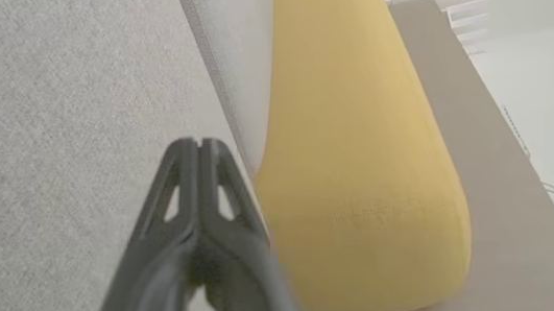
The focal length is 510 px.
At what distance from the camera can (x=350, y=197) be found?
920mm

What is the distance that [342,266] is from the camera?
96.7 cm

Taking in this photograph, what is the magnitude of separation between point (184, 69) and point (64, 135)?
207 millimetres

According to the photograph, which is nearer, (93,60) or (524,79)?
(93,60)

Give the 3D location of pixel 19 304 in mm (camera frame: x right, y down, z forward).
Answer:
(-104, 61, 198)

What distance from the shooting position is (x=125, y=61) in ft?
1.015

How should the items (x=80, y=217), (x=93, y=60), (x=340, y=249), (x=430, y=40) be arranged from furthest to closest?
(x=430, y=40), (x=340, y=249), (x=93, y=60), (x=80, y=217)

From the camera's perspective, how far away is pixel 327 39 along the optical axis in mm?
1347

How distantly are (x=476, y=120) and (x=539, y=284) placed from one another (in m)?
0.525

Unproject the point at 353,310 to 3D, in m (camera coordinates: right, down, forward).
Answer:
(0.143, 0.301, 1.058)

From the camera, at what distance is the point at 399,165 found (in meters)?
0.952

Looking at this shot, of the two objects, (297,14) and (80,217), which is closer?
(80,217)

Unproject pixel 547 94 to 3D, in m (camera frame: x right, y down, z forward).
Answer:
(0.923, -0.216, 1.895)

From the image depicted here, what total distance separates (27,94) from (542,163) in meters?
1.712

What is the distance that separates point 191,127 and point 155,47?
7.4cm

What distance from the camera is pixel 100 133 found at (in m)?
0.266

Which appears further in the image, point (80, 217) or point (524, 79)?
point (524, 79)

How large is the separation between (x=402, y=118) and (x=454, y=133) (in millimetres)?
460

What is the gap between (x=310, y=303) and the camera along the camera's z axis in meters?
1.051

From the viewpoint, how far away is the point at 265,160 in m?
1.022

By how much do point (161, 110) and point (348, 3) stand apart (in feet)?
4.041

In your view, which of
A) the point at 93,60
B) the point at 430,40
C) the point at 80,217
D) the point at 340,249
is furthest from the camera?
the point at 430,40

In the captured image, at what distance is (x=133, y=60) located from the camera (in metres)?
0.320
